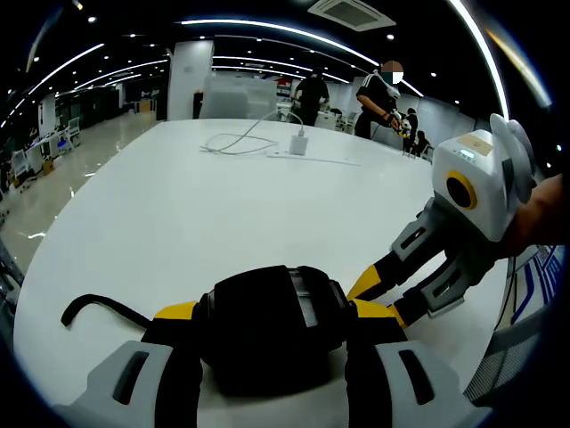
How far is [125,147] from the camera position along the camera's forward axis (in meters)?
0.437

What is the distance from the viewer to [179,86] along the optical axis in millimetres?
3300

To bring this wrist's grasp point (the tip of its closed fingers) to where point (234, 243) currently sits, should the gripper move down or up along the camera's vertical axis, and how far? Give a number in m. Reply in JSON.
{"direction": "up", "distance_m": 0.027}

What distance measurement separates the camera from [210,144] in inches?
19.77

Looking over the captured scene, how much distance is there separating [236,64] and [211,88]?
5.632 metres

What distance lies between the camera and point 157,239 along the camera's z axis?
19.1cm

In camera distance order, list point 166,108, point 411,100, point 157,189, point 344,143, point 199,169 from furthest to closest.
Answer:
point 411,100 > point 166,108 > point 344,143 > point 199,169 > point 157,189

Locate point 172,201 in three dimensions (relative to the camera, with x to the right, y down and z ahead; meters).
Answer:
(-0.166, -0.022, 0.254)

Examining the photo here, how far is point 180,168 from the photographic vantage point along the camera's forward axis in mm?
346

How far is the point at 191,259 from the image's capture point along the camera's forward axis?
0.597 ft

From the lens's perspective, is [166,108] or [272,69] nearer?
[166,108]

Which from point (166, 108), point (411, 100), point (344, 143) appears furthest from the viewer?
point (411, 100)

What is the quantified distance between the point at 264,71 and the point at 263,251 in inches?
261.70

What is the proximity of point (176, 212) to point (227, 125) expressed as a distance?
669mm

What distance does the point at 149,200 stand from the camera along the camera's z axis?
0.246 m

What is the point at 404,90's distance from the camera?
4203 mm

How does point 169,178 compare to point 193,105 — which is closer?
point 169,178

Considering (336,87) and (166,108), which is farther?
(336,87)

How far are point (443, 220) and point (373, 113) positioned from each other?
1.448 m

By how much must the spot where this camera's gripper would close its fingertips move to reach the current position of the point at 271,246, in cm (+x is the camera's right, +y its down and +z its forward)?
(-1.5, -2.3, 10.5)

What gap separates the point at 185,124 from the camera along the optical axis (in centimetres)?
73.4

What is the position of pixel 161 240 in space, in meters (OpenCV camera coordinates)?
(-0.142, 0.028, 0.192)

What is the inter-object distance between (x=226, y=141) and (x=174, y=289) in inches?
19.80

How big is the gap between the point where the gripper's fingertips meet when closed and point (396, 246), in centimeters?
10.4

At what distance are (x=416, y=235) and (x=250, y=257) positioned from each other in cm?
16.8

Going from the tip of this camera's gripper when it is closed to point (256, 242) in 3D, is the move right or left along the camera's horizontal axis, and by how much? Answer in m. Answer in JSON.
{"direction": "left", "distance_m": 0.032}

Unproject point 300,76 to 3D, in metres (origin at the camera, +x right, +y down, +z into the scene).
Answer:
(0.640, -4.586, 4.908)
